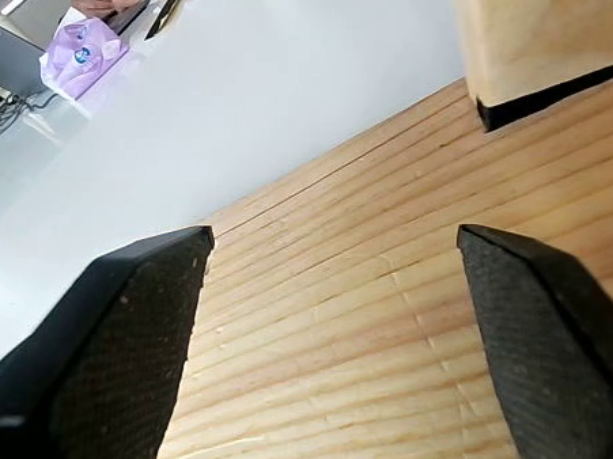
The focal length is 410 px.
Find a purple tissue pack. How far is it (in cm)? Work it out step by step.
Pixel: (84, 49)
Edge pixels: (47, 85), (107, 26)
Apparent span = sqrt((107 - 47)^2 + (85 - 26)^2) = 84 px
True span: about 12.3 cm
Distance = focal length * true span / apparent span = 410 * 12.3 / 84 = 60.0 cm
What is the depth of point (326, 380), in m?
0.122
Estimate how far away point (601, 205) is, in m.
0.110
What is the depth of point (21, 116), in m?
0.817
